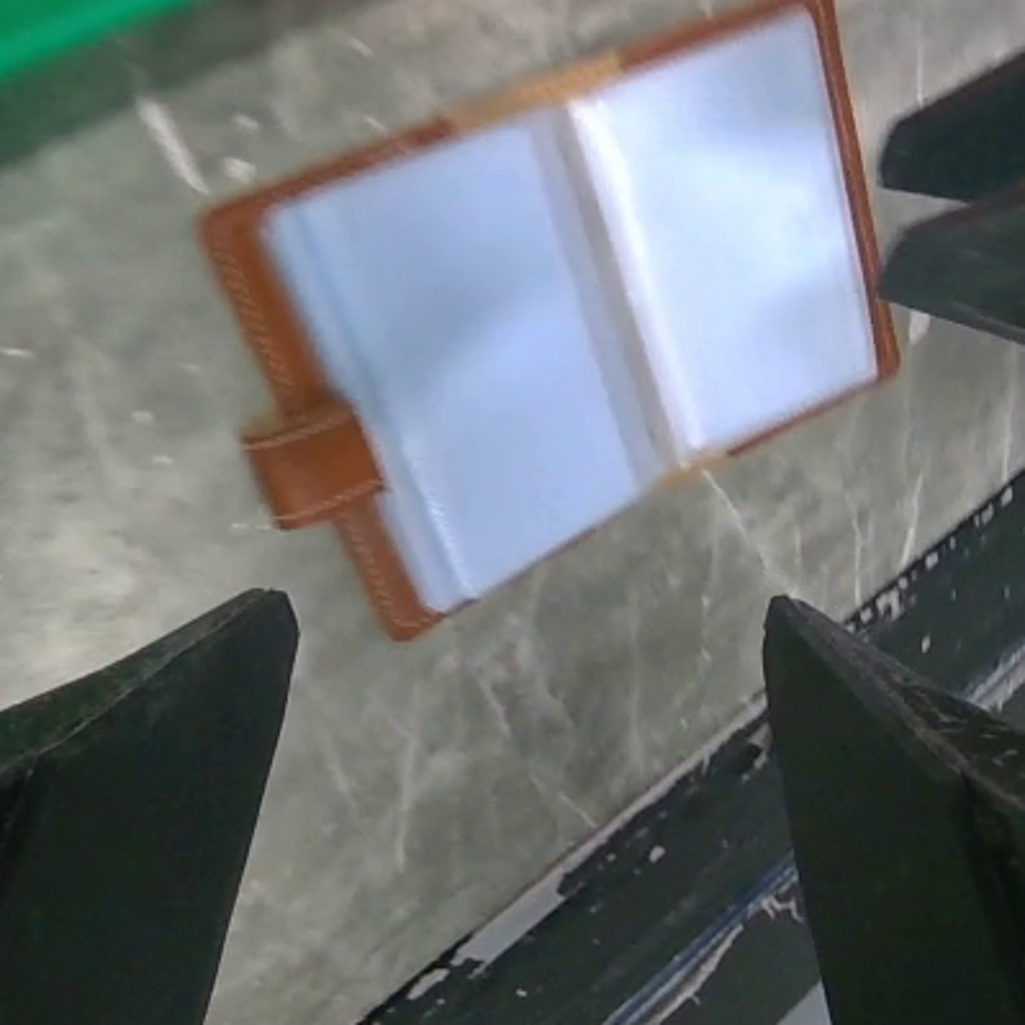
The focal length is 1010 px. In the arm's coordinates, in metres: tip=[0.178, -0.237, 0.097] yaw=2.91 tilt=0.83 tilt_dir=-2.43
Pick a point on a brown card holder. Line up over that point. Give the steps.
Brown card holder: at (306, 450)
Going straight down, the gripper lands at: (380, 512)
Offset right in the picture: about -0.016 m
Offset up in the picture: about 0.015 m
Picture right, in the arm's axes = (cos(yaw), sin(yaw)) = (cos(2.91), sin(2.91)) = (-0.973, 0.230)
Picture up, in the arm's axes = (-sin(yaw), cos(yaw)) = (-0.230, -0.973)
Move = offset right * picture right + offset up * picture up = -0.016 * (-0.973, 0.230) + 0.015 * (-0.230, -0.973) = (0.012, -0.018) m
Target = tip + move = (0.178, -0.237) + (0.012, -0.018) = (0.190, -0.255) m
Length of the move = sqrt(0.012^2 + (-0.018)^2) = 0.022 m
Lined up to begin with (within 0.02 m)? 0.022 >= 0.02, so no
